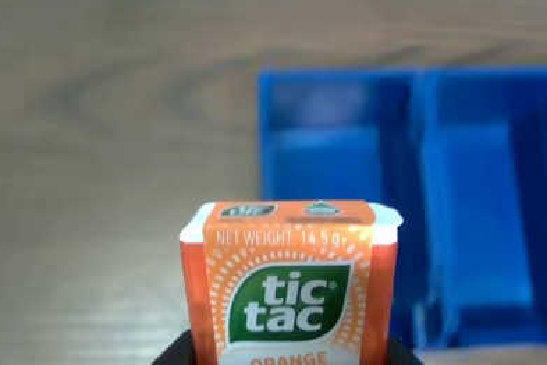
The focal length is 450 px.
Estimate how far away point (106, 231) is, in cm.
32.5
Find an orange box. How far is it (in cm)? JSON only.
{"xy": [288, 261], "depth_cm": 6.9}
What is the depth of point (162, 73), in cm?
35.2
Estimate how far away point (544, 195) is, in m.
0.299
